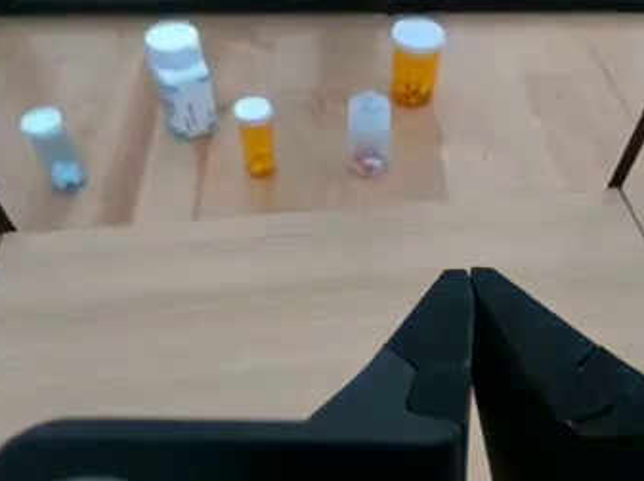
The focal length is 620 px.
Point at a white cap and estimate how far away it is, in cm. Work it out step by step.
Location: (417, 33)
Endpoints: (392, 35), (444, 35)
Apparent size = 444 − 392 = 52 px
Physical size ≈ 4.3 cm
Depth = focal length × physical size / apparent size = 620 × 4.3 / 52 = 51.3 cm
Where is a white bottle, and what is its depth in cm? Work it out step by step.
Location: (171, 39)
Endpoints: (165, 21), (198, 136)
Apparent size = √((198 − 165)² + (136 − 21)²) = 120 px
Physical size ≈ 9.3 cm
Depth = focal length × physical size / apparent size = 620 × 9.3 / 120 = 48.0 cm
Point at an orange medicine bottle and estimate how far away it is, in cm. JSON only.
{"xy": [253, 107], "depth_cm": 44.4}
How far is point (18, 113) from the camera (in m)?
0.515
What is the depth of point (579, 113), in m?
0.564
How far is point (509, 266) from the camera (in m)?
0.382
